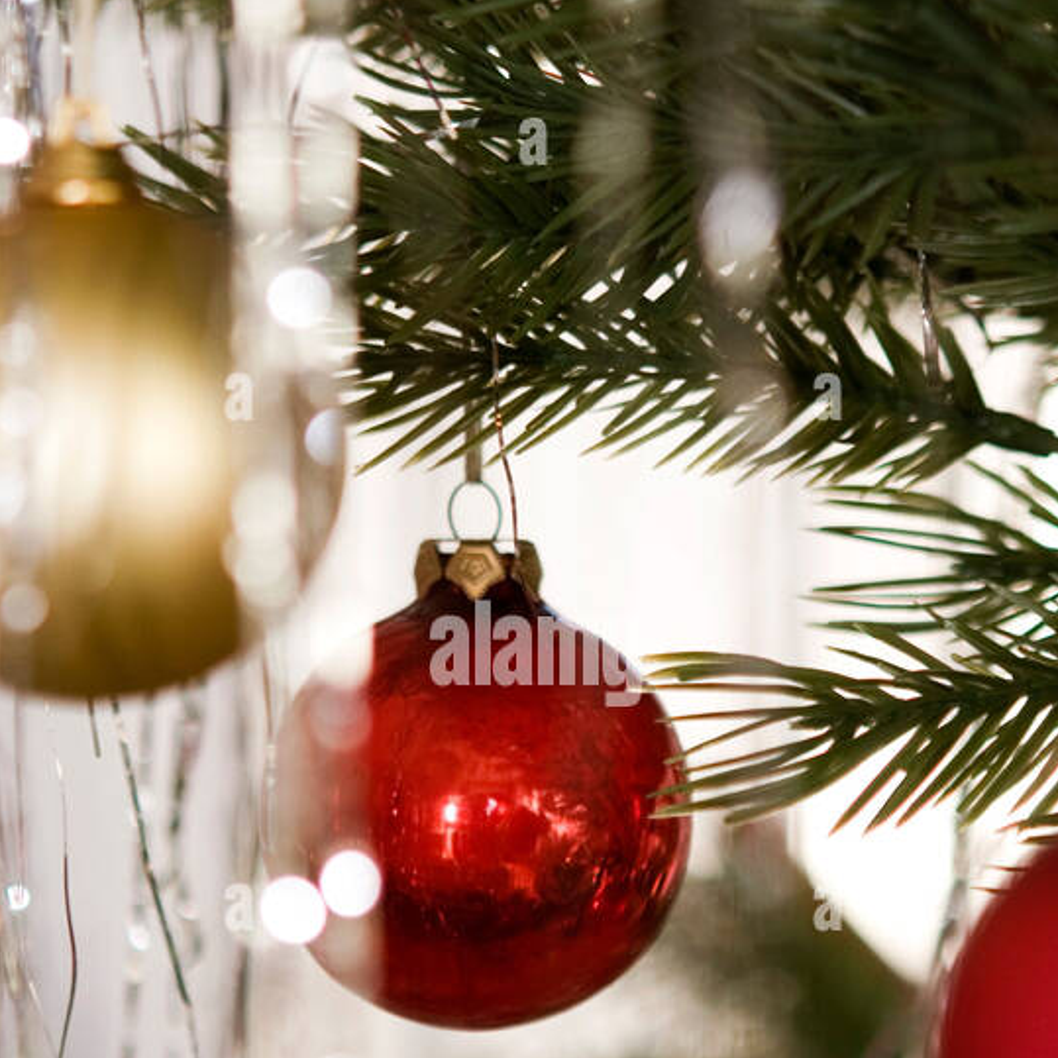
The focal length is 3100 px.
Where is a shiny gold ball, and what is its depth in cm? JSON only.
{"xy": [77, 446], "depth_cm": 35.6}
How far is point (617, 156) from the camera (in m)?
0.370
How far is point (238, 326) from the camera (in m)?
0.364
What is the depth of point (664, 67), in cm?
36.1
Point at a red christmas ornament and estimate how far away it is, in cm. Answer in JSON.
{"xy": [481, 803], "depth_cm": 40.2}
